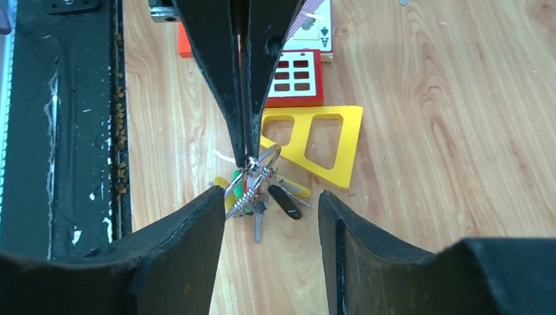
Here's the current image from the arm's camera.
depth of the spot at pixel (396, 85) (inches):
14.8
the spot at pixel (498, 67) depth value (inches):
15.0
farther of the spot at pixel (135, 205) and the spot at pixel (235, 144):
spot at pixel (135, 205)
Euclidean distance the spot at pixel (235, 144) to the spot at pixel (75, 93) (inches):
12.4
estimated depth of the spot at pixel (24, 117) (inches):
14.5
